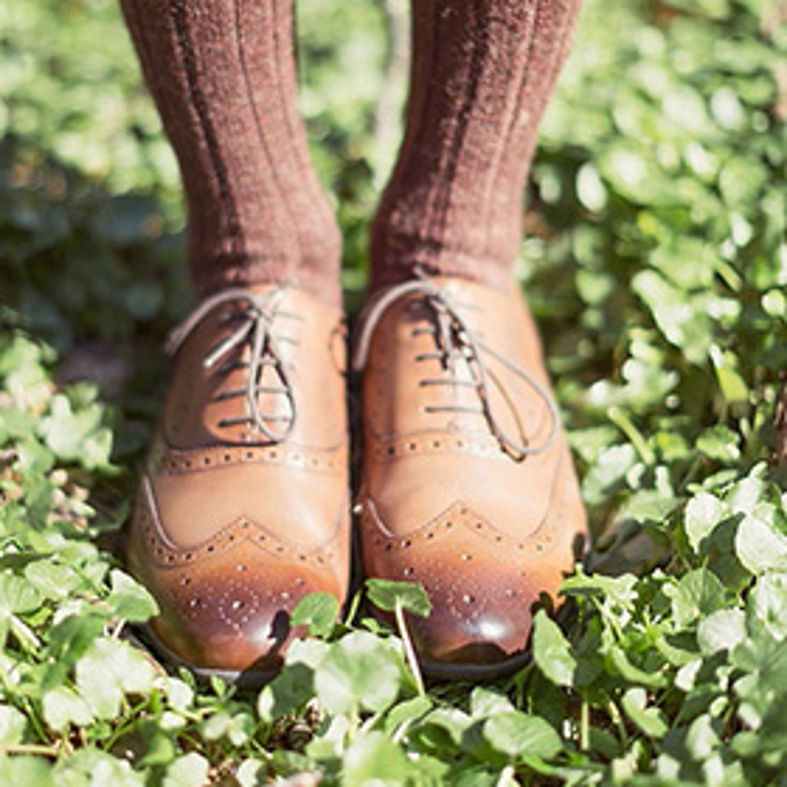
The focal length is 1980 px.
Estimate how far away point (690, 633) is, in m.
0.893
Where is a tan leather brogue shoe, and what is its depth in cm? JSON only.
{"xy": [462, 470], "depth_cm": 97.3}
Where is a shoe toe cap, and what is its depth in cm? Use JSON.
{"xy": [473, 594], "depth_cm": 93.1}
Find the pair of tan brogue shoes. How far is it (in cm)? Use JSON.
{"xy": [408, 479], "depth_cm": 97.8}
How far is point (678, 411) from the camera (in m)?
1.106
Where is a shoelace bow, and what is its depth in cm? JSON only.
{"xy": [459, 358], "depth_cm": 101.4}
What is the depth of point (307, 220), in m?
1.062
